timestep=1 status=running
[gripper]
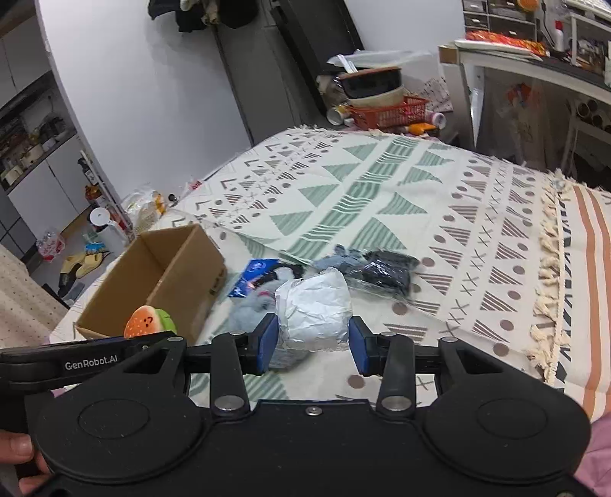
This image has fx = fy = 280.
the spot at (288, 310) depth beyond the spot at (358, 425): 8.5cm.
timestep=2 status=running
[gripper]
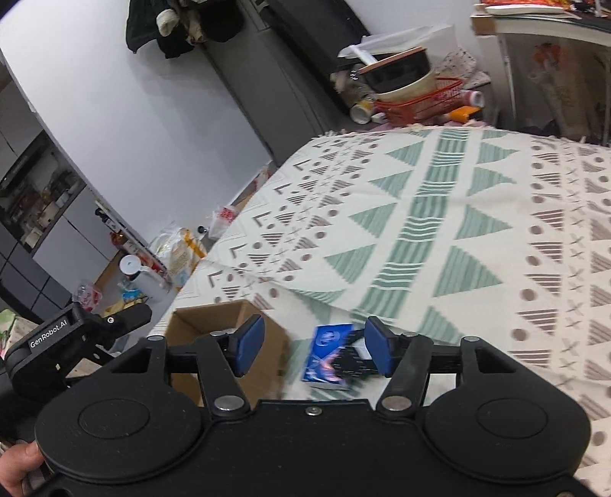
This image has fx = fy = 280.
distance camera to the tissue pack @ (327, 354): 29.3cm.
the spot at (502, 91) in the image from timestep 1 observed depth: 64.9cm.
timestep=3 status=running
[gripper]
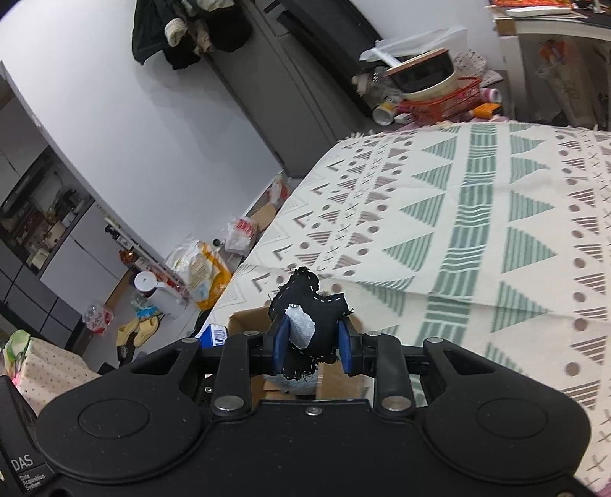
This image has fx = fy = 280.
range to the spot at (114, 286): 205.0cm.
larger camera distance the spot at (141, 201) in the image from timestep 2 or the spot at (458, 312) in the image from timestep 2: The spot at (141, 201) in the image from timestep 2.
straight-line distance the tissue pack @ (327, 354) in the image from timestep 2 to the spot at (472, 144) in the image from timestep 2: 41.9cm.
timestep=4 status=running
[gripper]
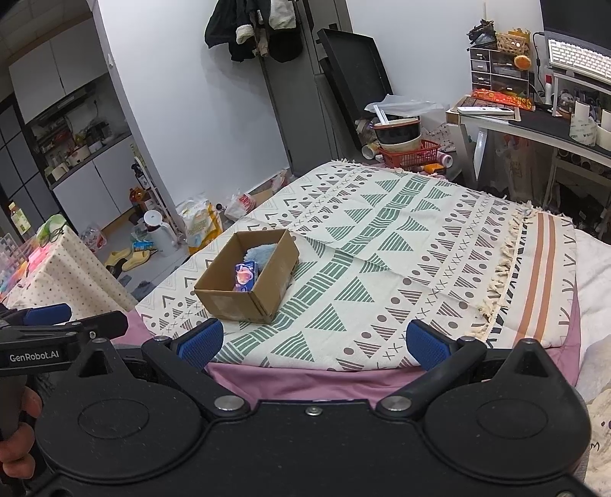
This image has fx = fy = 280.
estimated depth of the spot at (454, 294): 49.4cm.
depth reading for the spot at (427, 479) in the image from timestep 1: 3.4cm.
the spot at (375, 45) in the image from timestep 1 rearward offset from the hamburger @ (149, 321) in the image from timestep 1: 67.0cm.
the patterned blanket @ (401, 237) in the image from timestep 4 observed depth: 64.2cm.
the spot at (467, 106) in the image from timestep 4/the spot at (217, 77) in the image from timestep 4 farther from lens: The spot at (217, 77) in the image from timestep 4.
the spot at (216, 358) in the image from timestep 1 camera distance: 7.7cm.
